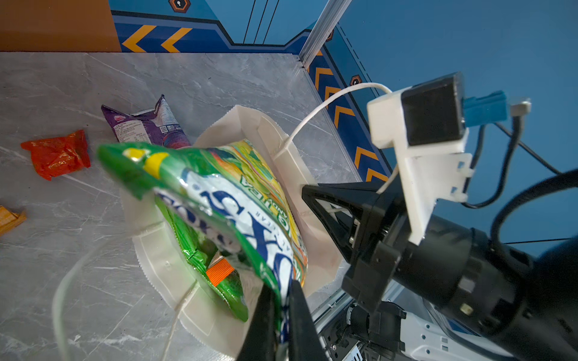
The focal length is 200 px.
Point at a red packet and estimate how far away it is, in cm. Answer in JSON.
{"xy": [59, 154], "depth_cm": 34.2}
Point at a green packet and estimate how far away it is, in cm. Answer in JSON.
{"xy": [217, 186], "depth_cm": 8.6}
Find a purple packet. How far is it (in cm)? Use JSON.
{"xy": [153, 127], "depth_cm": 40.0}
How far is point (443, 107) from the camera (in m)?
0.106
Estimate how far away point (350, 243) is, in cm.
18.3
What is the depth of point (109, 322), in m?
0.326
